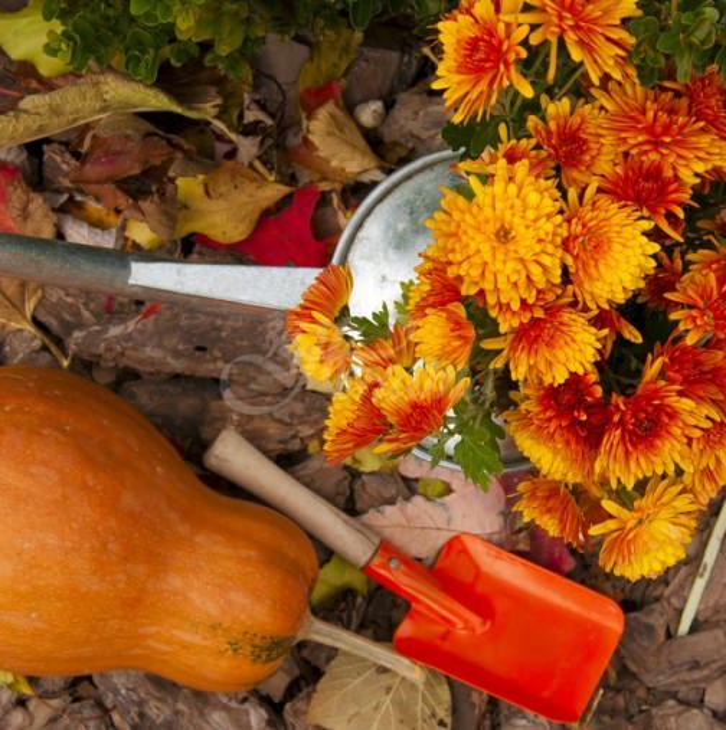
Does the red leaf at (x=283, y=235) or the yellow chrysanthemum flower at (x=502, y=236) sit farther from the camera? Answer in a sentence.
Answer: Of the red leaf at (x=283, y=235) and the yellow chrysanthemum flower at (x=502, y=236), the more remote from the camera is the red leaf.
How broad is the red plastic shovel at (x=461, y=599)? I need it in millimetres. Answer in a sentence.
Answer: For the red plastic shovel at (x=461, y=599), the width is 72 mm.
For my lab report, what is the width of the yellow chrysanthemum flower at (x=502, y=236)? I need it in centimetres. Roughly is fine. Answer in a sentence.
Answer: The true width of the yellow chrysanthemum flower at (x=502, y=236) is 5 cm.
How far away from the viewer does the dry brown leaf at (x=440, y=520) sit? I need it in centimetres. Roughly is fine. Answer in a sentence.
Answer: The dry brown leaf at (x=440, y=520) appears at a camera distance of 77 cm.
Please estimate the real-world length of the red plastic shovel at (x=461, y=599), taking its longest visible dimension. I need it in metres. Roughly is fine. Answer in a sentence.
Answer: In real life, the red plastic shovel at (x=461, y=599) is about 0.24 m long.
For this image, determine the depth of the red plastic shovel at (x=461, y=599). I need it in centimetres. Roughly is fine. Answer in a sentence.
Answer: The z-distance from the camera to the red plastic shovel at (x=461, y=599) is 77 cm.
